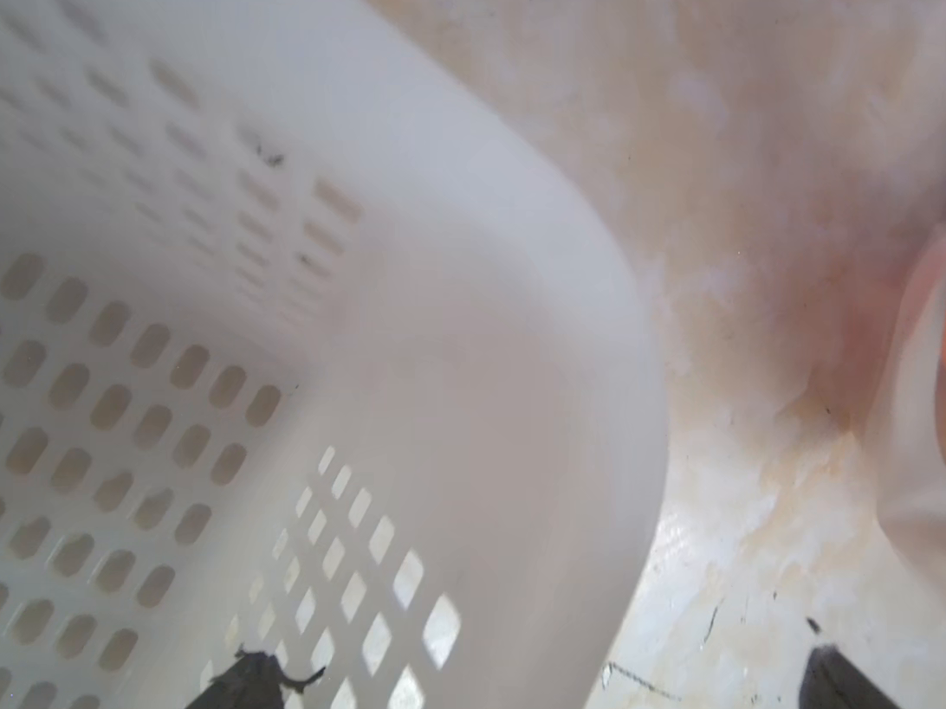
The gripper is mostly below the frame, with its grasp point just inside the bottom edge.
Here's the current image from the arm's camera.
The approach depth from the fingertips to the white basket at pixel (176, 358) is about 2.8 inches.
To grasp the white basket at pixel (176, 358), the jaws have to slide left.
